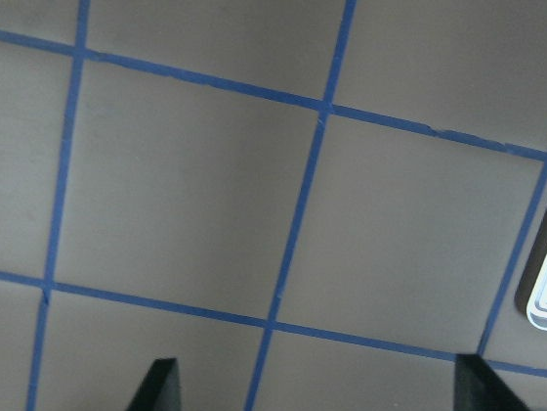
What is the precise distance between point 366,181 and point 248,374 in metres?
0.254

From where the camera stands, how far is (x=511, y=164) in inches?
18.14

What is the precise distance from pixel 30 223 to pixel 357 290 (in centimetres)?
34.9

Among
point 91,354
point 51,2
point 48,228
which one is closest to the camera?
point 51,2

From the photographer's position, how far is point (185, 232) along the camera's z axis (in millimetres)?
472

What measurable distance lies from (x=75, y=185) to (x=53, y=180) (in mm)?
22

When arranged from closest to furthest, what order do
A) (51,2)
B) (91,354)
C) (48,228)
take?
(51,2), (48,228), (91,354)

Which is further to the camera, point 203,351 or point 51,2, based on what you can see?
point 203,351

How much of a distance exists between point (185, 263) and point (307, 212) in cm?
14.0

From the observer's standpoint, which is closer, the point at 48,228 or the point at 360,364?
the point at 48,228

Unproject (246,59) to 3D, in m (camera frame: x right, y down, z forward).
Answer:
(-0.026, -0.140, 0.431)

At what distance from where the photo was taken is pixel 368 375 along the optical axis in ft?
1.696

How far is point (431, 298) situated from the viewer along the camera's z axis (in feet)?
1.626

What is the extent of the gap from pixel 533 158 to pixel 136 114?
0.405 meters

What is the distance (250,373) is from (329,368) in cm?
9.0

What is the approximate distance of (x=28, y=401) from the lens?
518 mm

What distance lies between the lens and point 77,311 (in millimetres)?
492

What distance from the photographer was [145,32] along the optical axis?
423 mm

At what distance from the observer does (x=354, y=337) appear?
1.657 ft

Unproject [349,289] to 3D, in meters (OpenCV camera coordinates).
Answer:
(0.082, 0.091, 0.491)

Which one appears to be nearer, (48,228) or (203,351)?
(48,228)

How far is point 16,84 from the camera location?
0.433 meters

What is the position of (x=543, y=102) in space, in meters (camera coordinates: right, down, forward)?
(0.272, -0.104, 0.446)
